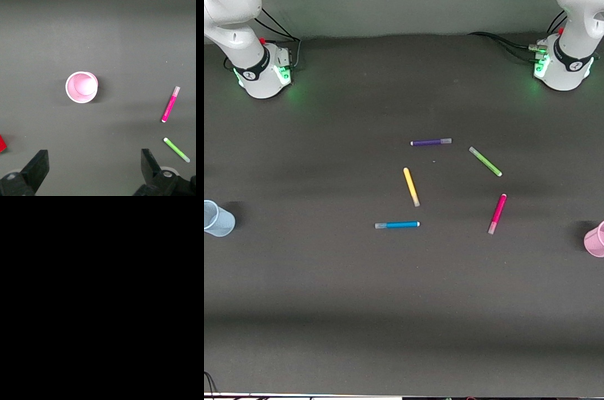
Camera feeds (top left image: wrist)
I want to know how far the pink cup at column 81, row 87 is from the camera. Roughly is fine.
Approx. 55 centimetres
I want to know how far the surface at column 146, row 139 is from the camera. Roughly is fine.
Approx. 57 centimetres
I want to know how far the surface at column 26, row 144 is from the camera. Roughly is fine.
Approx. 60 centimetres
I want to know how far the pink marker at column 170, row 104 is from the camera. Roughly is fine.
Approx. 53 centimetres
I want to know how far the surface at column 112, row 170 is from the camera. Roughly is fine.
Approx. 60 centimetres
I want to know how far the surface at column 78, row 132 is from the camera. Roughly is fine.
Approx. 58 centimetres
